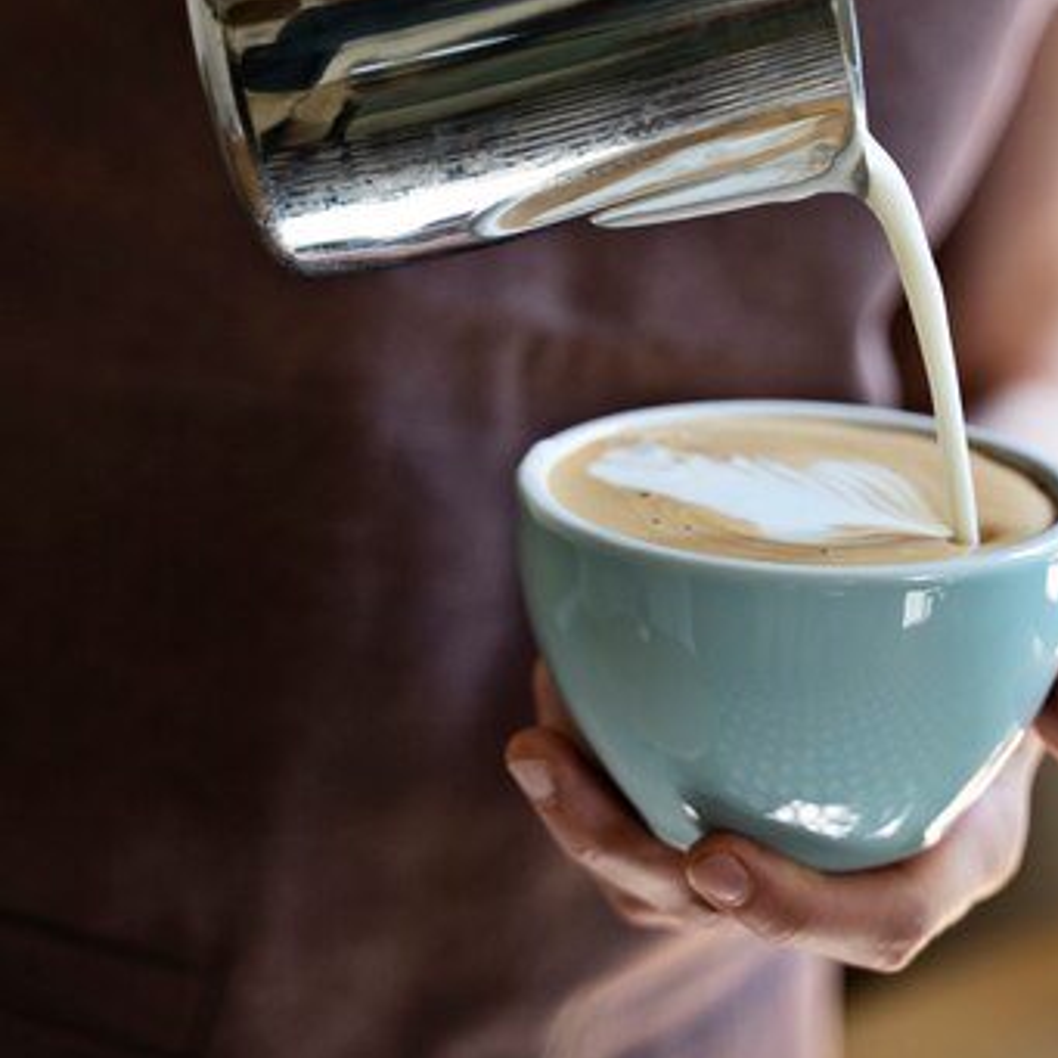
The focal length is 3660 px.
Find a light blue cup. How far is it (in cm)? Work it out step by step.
Position in the image: (798, 662)
Opposite edges: (538, 637), (1053, 681)
Size in pixels = sqrt((1053 - 538)^2 + (681 - 637)^2) = 517 px
Physical size ≈ 9.0 cm
Distance = focal length * physical size / size in pixels = 3660 * 9.0 / 517 = 63.7 cm
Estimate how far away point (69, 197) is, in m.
0.75
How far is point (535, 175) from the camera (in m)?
0.59
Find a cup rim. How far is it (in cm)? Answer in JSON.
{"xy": [814, 572], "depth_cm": 61.8}
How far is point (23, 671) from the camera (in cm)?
76.2
